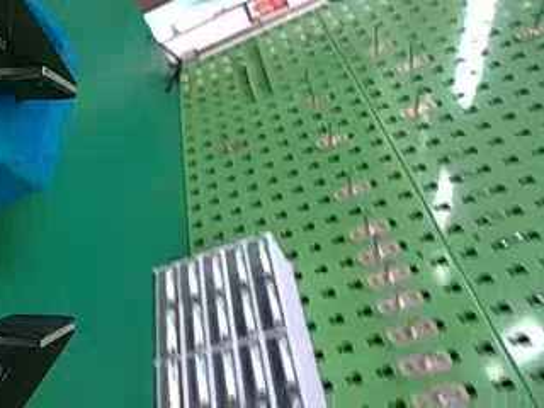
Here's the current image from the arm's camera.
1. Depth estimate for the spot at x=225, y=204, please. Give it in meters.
0.865 m.
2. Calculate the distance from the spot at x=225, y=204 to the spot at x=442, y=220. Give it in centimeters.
45.6 cm.
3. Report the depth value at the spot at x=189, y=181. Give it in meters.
0.951 m.
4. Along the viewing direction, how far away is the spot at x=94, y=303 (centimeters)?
46.1 cm.
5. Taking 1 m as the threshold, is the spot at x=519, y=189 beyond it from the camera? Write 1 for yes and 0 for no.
0
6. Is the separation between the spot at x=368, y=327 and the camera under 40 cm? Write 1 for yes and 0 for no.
0
